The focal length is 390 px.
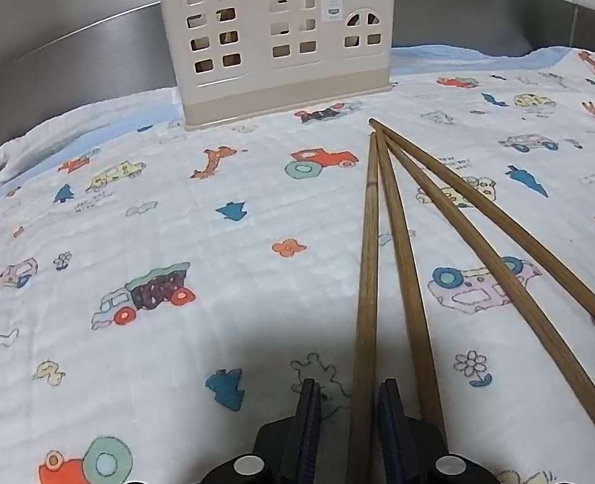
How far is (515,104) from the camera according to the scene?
31.2cm

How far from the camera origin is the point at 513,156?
233mm

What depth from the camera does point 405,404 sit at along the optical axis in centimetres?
11.7

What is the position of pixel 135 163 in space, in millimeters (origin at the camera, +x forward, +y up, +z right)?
(277, 63, -126)

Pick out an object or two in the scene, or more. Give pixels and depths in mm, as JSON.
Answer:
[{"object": "beige holder", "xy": [276, 33], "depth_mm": 274}, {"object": "printed cloth", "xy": [96, 238], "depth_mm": 210}]

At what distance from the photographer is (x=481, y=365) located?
0.124 m

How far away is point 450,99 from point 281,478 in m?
0.335

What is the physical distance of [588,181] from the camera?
0.209m

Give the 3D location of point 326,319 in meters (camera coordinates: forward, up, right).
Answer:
(0.149, -0.030, 0.011)

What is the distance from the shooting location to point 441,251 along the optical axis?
0.559 ft

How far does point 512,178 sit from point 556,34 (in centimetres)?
51.4

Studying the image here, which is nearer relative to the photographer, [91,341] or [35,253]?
[91,341]

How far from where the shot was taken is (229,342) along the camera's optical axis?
14.5 centimetres

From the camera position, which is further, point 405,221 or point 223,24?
point 223,24

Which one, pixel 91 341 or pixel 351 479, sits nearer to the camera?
pixel 351 479

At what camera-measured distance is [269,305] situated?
0.157 meters

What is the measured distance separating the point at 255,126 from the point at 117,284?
0.169m

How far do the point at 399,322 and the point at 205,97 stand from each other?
0.800 feet
